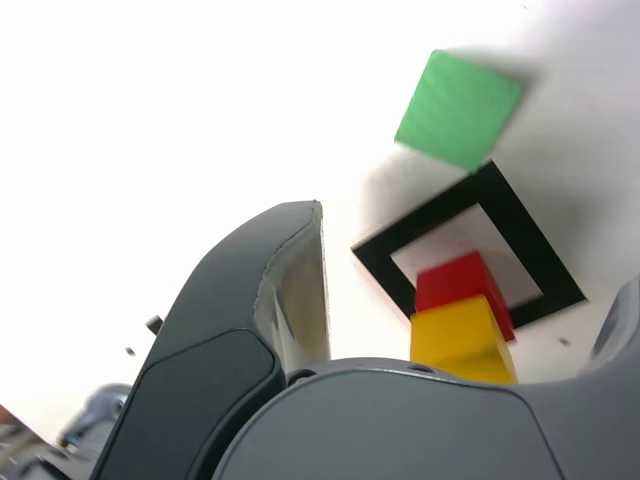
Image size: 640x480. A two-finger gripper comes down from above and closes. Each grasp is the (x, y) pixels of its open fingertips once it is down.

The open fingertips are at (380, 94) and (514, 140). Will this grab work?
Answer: Yes

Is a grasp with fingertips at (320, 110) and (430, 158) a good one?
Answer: No

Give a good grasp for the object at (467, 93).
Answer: [[391, 83], [511, 131]]

